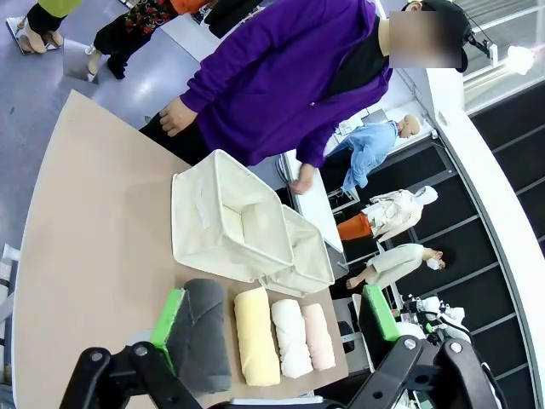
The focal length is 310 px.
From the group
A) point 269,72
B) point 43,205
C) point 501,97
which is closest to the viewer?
point 43,205

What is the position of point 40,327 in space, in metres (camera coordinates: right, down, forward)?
(-0.298, 0.152, 0.297)

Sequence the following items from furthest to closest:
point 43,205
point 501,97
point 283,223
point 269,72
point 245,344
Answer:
point 501,97 → point 283,223 → point 269,72 → point 245,344 → point 43,205

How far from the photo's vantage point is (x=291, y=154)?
5.592 feet

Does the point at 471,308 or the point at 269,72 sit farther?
the point at 471,308

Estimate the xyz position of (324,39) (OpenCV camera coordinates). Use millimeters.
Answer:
(128, -408, 657)

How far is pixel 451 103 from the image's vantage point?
371.6cm

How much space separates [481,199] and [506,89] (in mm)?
1852

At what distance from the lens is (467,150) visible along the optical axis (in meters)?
3.968

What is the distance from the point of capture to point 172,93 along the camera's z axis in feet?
8.028

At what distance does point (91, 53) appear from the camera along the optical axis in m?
1.568

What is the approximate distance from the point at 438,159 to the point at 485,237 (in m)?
1.433

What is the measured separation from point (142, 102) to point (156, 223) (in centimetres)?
182.8

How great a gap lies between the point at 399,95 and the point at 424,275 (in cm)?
269.0

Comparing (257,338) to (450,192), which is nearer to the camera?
(257,338)

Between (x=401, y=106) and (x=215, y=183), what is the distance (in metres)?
4.205

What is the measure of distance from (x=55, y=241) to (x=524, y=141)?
17.410 feet

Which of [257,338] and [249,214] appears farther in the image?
[249,214]

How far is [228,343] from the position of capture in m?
0.611

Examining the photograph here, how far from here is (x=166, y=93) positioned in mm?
2366

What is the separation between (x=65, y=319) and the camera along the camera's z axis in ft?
1.107

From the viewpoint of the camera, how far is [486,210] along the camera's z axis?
12.002 ft

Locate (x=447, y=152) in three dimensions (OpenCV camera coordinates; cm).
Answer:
(281.2, -90.7, 433.0)
